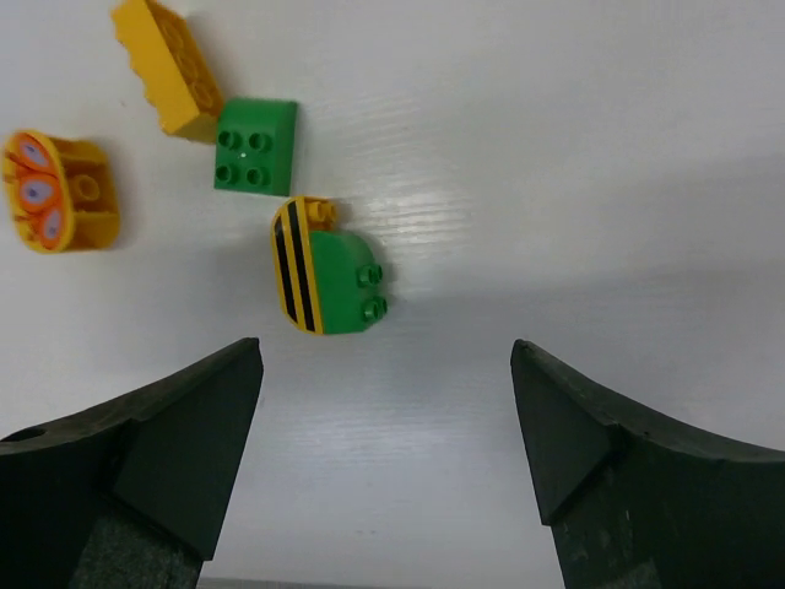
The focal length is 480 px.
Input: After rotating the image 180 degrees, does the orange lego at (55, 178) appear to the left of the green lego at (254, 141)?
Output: no
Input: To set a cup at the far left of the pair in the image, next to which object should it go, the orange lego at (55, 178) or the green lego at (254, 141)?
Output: the orange lego
